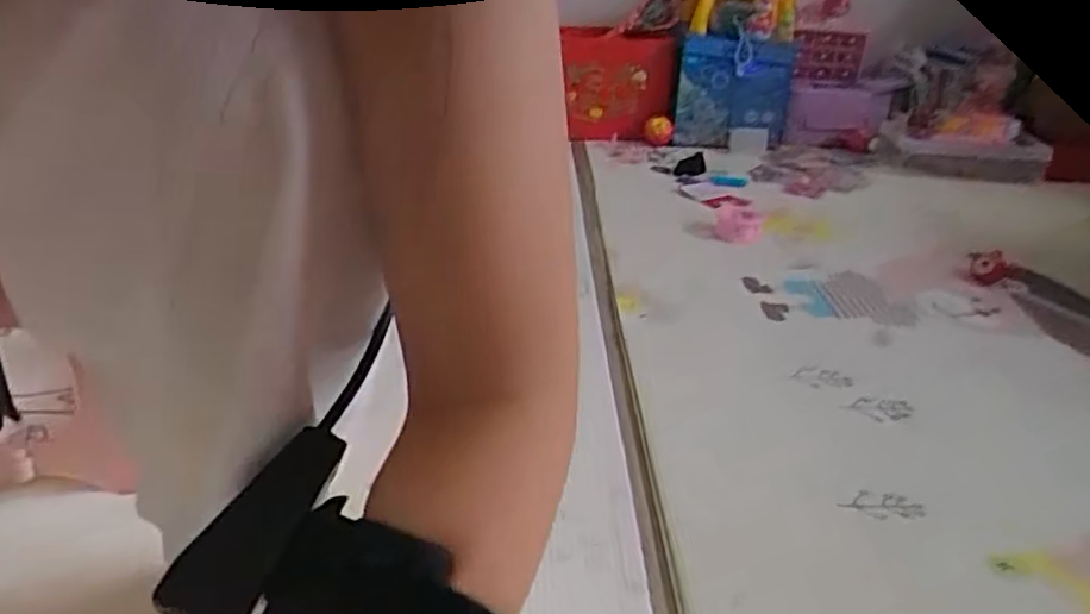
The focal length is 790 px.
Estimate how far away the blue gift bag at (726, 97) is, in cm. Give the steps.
Opposite edges: (676, 90), (790, 90)
True size ~ 24.7 cm
Size in pixels = 790 - 676 = 114 px
Depth = focal length * true size / size in pixels = 790 * 24.7 / 114 = 171.2 cm
